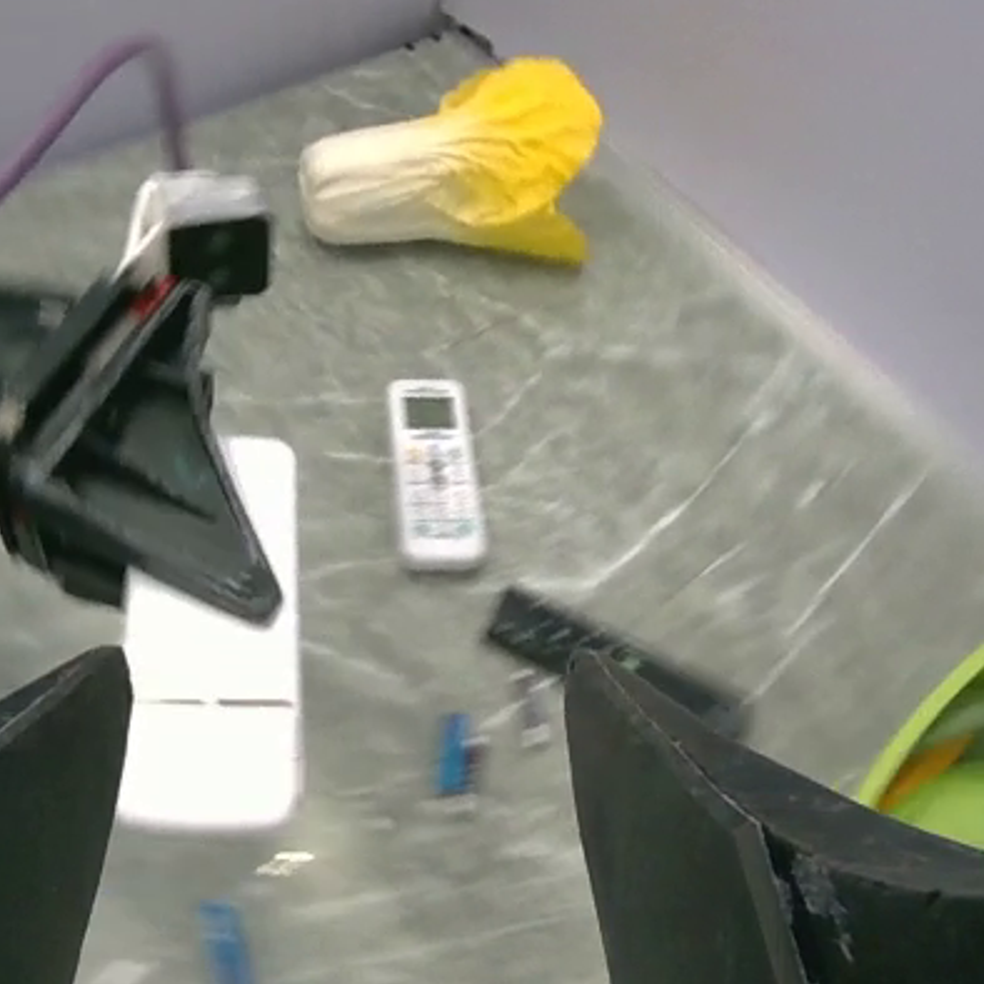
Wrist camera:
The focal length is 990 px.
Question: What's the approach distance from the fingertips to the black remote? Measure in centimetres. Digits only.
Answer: 23.9

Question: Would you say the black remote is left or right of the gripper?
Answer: right

